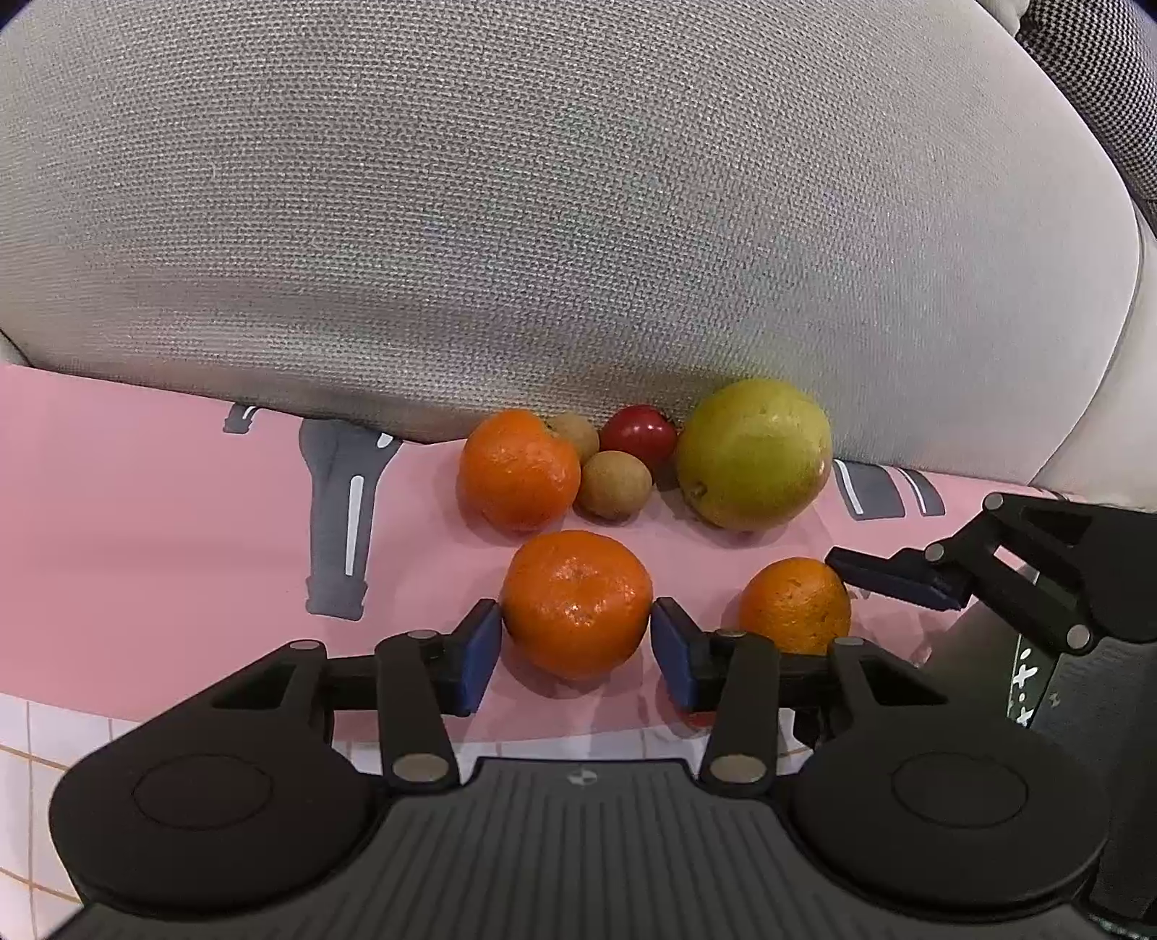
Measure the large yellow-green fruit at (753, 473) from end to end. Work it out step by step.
True size ≈ 6.2 cm
Edges: (753, 377), (753, 531)
Size in pixels = 531 - 377 = 154 px
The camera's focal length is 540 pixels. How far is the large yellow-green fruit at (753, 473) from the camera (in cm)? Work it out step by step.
Distance = focal length * true size / size in pixels = 540 * 6.2 / 154 = 21.7 cm
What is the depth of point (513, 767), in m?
0.060
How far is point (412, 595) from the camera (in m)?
0.159
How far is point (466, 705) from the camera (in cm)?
9.7
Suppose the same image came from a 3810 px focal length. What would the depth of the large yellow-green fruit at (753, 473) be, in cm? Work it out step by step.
Distance = focal length * true size / size in pixels = 3810 * 6.2 / 154 = 153.4 cm
